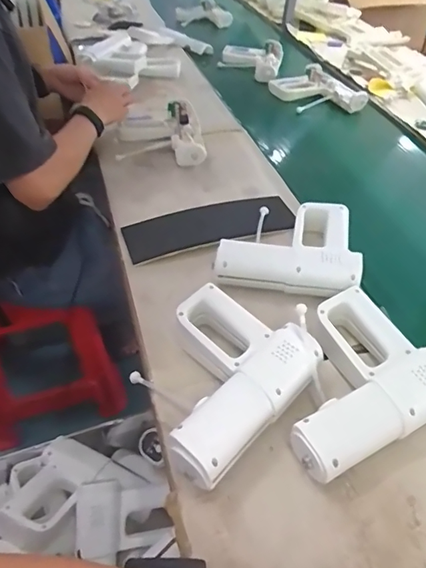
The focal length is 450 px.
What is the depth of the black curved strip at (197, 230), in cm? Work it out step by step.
Edges: (125, 245), (288, 207)
Actual size ≈ 28.9 cm
Apparent size = √((288 - 125)² + (245 - 207)²) = 167 px
Depth = focal length × actual size / apparent size = 450 × 28.9 / 167 = 77.9 cm
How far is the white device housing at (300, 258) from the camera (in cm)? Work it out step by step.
Edges: (217, 249), (362, 258)
Actual size ≈ 23.0 cm
Apparent size = √((362 - 217)² + (258 - 249)²) = 145 px
Depth = focal length × actual size / apparent size = 450 × 23.0 / 145 = 71.4 cm
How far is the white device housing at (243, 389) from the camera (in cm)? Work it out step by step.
Edges: (208, 282), (208, 490)
Actual size ≈ 25.0 cm
Apparent size = 490 - 282 = 208 px
Depth = focal length × actual size / apparent size = 450 × 25.0 / 208 = 54.1 cm
